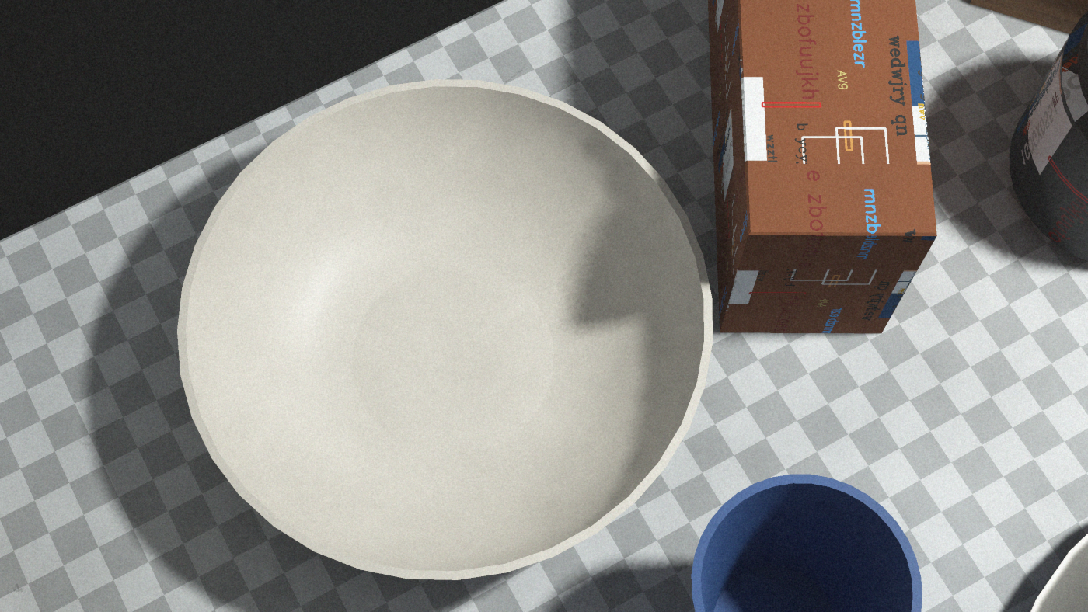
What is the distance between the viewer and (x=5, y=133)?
5.411 feet

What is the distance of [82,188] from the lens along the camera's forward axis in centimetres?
162.6

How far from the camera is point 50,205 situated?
1619 mm

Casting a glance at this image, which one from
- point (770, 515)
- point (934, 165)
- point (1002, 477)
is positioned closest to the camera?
point (770, 515)

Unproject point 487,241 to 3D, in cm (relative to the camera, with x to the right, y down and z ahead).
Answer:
(-2.2, -2.5, 60.9)

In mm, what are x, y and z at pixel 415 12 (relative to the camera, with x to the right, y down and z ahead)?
(-139, -318, 1700)

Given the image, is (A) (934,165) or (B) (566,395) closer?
(B) (566,395)

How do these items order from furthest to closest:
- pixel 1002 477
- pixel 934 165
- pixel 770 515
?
pixel 934 165
pixel 1002 477
pixel 770 515

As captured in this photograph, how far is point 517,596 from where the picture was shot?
56.4 centimetres

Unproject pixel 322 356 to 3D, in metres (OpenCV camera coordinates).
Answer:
(-0.083, 0.019, 0.592)

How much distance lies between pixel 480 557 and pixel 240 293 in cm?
13.4

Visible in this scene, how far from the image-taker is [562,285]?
1.974 ft

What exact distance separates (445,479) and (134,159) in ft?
3.784

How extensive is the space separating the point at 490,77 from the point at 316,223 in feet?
0.327

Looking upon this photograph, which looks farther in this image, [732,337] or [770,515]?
[732,337]

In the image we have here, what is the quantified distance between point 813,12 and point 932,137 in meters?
0.113

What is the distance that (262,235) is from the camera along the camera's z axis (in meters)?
0.584

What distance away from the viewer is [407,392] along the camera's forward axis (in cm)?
58.8

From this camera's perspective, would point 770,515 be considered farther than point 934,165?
No

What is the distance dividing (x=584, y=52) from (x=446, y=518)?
0.673 ft

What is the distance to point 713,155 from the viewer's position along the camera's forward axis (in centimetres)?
62.5

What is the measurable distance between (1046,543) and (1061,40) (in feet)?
0.694

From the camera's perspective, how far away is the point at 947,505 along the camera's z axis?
1.888 feet
